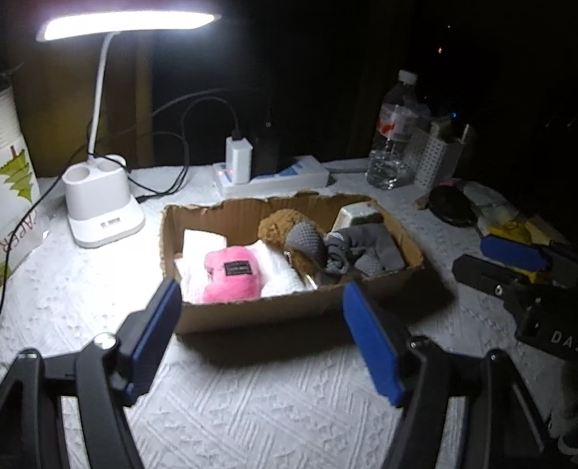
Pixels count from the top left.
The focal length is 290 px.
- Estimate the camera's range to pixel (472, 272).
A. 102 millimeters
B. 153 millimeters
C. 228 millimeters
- B
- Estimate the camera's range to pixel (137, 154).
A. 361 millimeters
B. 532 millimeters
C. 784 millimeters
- B
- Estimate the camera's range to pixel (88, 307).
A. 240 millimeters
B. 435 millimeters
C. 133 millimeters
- A
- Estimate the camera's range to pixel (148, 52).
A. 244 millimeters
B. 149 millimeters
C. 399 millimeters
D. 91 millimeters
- C
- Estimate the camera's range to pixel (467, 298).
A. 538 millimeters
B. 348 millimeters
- B
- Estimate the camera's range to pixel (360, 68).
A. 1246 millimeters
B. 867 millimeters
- B
